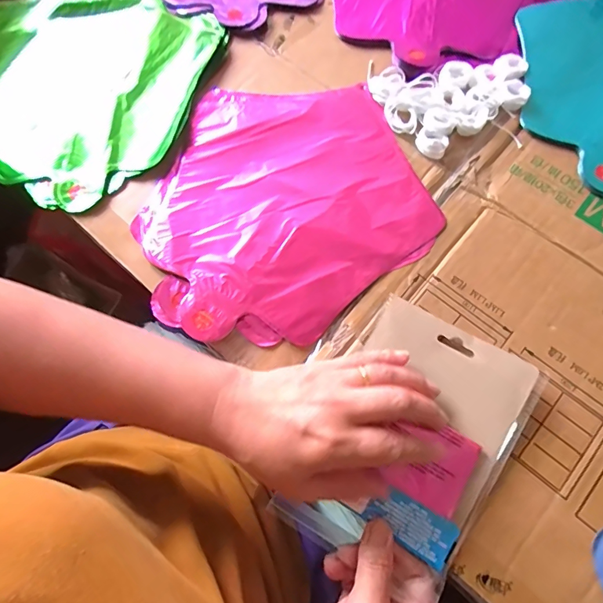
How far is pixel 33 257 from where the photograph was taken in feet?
2.712

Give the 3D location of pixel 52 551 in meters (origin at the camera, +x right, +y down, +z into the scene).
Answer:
(-0.102, 0.102, 0.172)

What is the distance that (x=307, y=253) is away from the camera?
340 millimetres

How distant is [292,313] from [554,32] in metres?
0.398

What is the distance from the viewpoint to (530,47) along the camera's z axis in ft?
1.362

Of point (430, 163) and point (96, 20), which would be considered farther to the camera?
point (96, 20)

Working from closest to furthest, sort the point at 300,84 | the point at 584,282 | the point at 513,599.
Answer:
the point at 513,599
the point at 584,282
the point at 300,84

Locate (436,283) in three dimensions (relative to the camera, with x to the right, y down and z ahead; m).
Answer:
(0.108, -0.015, 0.334)

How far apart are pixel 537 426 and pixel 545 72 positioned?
333 mm

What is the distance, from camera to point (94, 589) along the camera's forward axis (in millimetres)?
172

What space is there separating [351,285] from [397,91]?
0.192m

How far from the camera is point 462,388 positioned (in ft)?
0.965

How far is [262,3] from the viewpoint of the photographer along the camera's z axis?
433 millimetres

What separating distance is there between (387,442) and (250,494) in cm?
17.1

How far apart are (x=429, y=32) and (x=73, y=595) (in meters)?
0.514

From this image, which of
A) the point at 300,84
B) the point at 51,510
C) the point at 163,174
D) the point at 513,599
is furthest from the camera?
the point at 300,84

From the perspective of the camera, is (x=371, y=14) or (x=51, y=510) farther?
(x=371, y=14)

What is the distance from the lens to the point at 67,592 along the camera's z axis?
0.164m

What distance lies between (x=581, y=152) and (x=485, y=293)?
16.3 cm

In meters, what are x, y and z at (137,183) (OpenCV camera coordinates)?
(-0.144, -0.104, 0.368)

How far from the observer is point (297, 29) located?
435mm

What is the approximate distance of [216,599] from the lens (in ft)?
0.818

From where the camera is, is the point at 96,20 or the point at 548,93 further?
the point at 96,20
